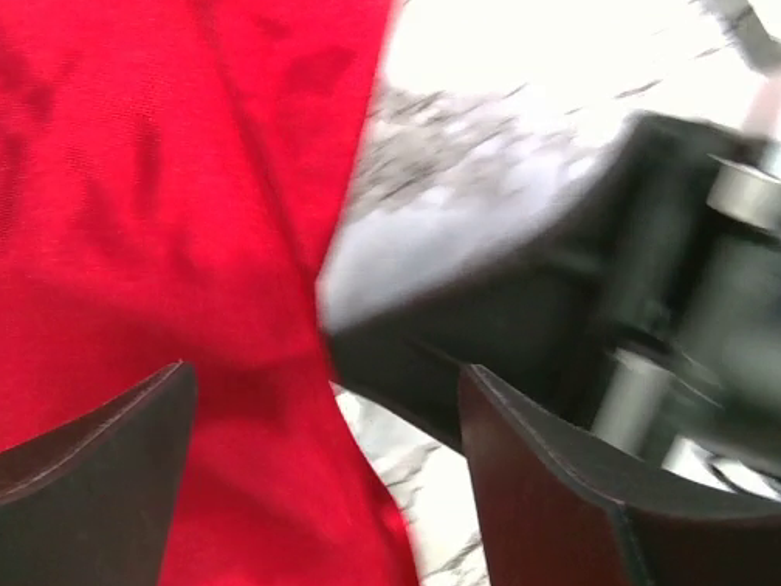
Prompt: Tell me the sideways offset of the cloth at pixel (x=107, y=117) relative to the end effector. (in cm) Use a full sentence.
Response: The off-center distance of the cloth at pixel (x=107, y=117) from the gripper centerline is 6.3 centimeters left.

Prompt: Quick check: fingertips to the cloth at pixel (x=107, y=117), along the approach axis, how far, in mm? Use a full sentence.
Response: The forward distance from the fingertips along the approach axis to the cloth at pixel (x=107, y=117) is 70 millimeters.

